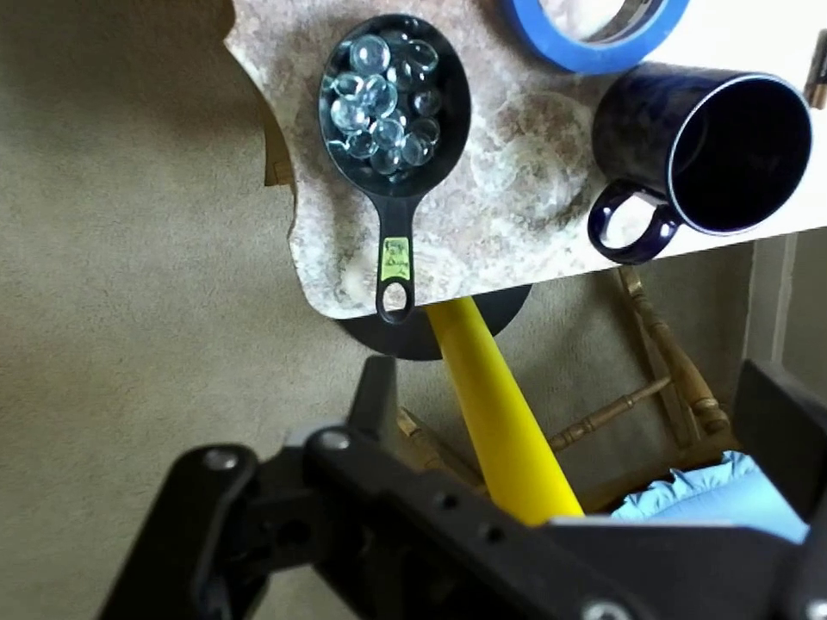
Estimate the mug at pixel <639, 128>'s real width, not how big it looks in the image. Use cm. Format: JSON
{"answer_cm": 8.1}
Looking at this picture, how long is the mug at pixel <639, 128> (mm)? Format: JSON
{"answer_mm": 116}
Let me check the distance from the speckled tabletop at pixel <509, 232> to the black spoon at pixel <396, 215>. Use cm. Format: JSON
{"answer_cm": 9.2}
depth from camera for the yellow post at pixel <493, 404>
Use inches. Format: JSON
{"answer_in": 23.7}
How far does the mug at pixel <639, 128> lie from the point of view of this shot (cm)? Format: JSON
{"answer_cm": 33.9}
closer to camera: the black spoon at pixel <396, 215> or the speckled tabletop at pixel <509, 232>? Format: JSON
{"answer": "black spoon"}
